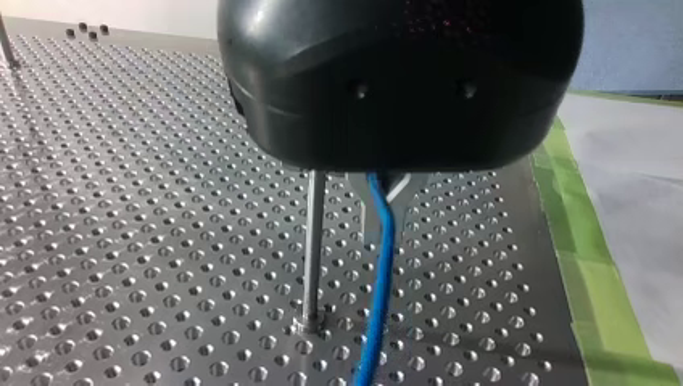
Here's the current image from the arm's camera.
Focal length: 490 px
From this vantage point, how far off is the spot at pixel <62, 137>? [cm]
42.1 centimetres
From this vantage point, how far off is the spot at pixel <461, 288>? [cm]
30.8 centimetres
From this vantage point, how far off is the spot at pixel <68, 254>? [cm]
30.5 centimetres
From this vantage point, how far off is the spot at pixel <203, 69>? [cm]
56.8 centimetres
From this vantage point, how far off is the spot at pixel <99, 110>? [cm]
46.8 centimetres
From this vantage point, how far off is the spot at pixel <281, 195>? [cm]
37.9 centimetres
